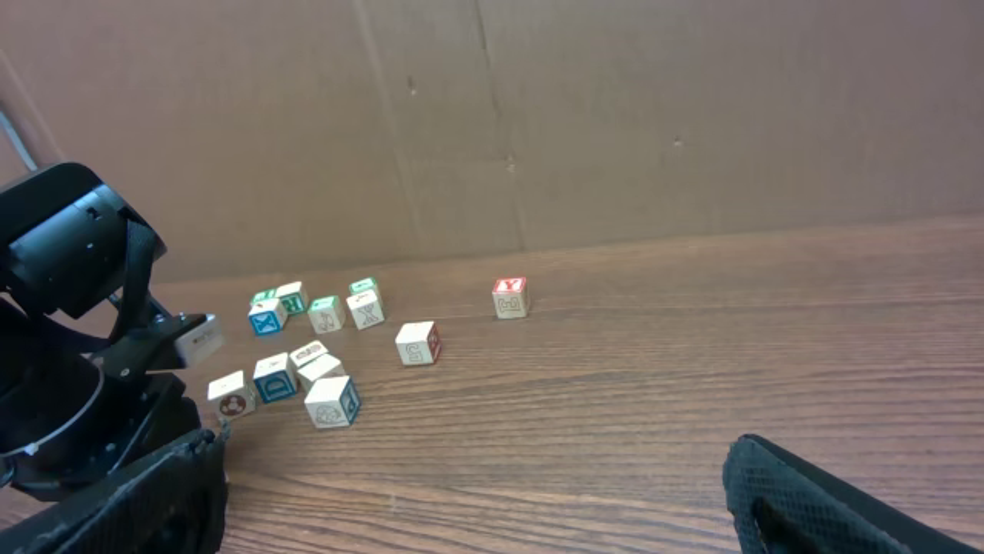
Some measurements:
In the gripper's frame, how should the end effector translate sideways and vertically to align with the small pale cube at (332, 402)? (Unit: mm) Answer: left by 124 millimetres, down by 184 millimetres
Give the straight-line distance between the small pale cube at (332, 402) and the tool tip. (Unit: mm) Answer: 330 millimetres
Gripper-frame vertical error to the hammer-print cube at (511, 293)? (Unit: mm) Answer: down by 150 millimetres
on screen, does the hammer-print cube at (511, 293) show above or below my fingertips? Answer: above
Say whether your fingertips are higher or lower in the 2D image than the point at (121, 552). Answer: higher
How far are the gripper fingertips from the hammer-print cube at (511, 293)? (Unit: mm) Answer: 401 millimetres
